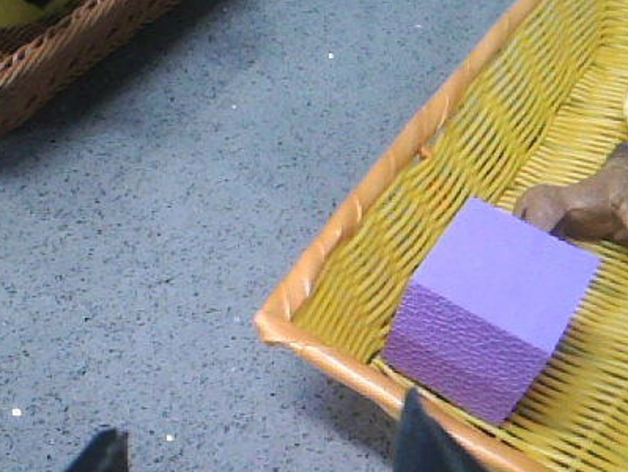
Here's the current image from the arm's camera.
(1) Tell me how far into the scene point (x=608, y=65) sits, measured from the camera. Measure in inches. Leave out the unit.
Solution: 20.4
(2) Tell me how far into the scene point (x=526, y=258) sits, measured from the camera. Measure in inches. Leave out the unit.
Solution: 12.9
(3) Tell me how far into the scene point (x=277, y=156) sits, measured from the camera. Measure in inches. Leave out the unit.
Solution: 18.6
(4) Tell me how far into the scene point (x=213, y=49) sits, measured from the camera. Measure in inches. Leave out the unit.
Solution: 21.3
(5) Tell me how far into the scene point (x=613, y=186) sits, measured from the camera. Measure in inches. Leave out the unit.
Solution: 16.2
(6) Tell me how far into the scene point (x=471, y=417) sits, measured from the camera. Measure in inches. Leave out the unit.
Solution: 13.5
